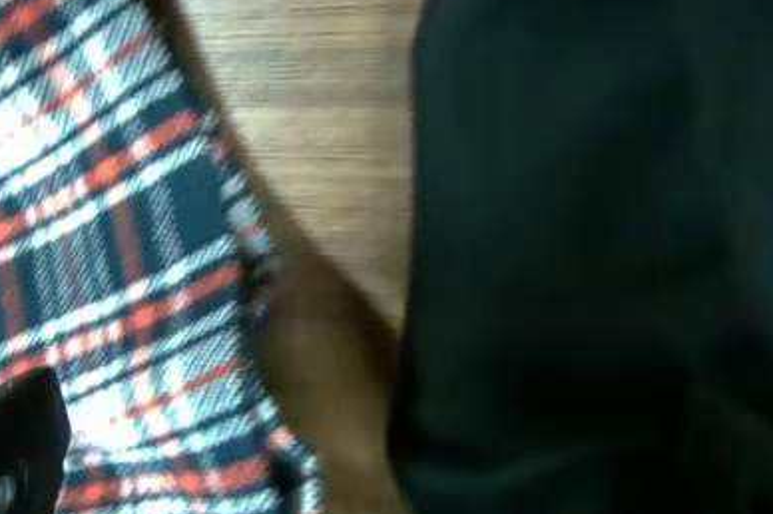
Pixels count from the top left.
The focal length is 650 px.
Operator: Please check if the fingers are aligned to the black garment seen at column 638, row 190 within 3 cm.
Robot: No.
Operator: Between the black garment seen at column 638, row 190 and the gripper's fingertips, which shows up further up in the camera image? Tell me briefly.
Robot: The black garment seen at column 638, row 190 is further up in the camera image.
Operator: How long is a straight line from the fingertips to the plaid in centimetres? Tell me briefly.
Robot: The plaid lies roughly 11.5 cm from the fingertips.
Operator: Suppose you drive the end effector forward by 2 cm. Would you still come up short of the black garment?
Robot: Yes.
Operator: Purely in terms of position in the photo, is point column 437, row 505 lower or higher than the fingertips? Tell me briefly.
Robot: In the photo, point column 437, row 505 appears lower than the fingertips.
